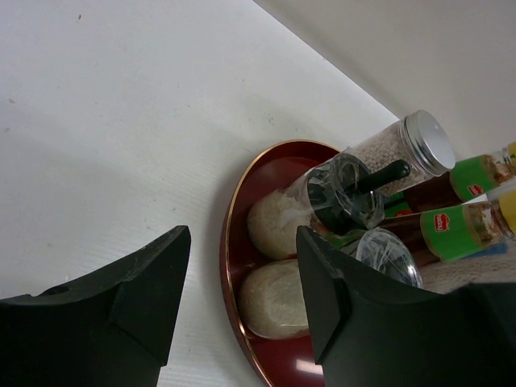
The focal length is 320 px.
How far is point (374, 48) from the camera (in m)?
0.542
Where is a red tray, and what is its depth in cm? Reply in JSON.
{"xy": [282, 362], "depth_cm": 27.3}
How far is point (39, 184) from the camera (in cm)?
21.6
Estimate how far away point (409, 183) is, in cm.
27.4
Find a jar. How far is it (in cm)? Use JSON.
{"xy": [416, 140], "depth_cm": 25.0}
